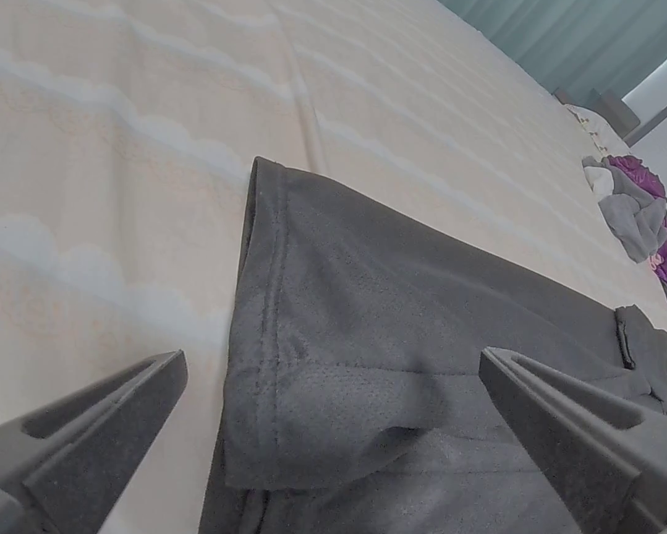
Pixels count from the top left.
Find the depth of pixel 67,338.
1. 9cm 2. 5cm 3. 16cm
1.

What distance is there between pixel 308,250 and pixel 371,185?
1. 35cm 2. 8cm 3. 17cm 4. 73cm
2.

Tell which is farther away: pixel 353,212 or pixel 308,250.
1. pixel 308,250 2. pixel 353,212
2.

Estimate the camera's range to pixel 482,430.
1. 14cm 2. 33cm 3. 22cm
1.

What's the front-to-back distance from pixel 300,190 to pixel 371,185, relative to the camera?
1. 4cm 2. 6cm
1.

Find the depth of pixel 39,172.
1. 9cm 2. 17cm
1.

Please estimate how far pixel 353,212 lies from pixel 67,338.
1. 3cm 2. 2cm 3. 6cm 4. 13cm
4.

